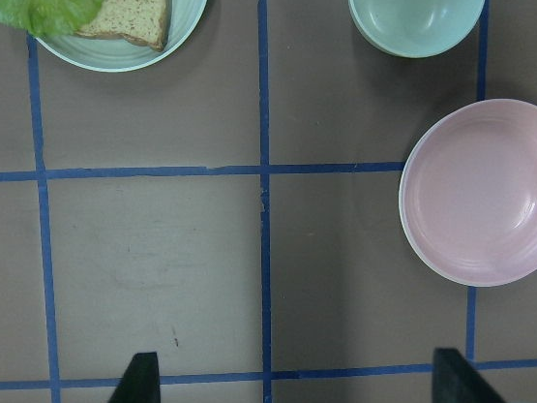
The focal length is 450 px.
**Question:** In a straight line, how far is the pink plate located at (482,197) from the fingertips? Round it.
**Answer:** 17 in

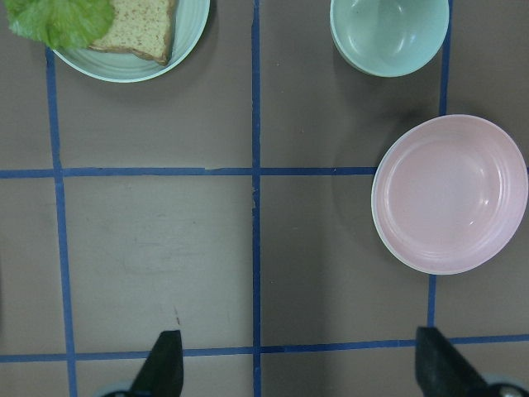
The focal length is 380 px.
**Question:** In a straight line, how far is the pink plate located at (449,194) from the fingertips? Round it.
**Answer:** 16 in

